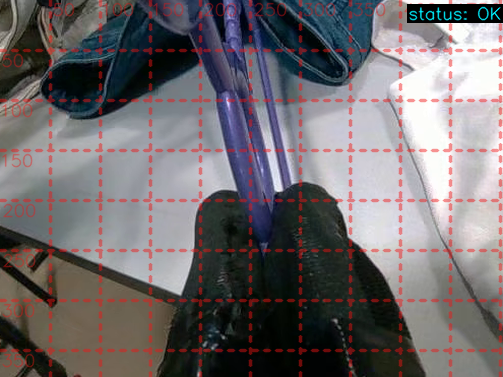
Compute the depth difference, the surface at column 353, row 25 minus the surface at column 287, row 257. 211 mm.
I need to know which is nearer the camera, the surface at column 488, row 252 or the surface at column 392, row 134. The surface at column 488, row 252.
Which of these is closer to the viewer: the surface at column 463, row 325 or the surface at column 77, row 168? The surface at column 463, row 325 is closer.
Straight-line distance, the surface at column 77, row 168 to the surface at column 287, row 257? My estimate is 261 mm.
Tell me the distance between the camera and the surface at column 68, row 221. Roughly 252 mm.
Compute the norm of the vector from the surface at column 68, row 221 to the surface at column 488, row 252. Around 224 mm, point to point.
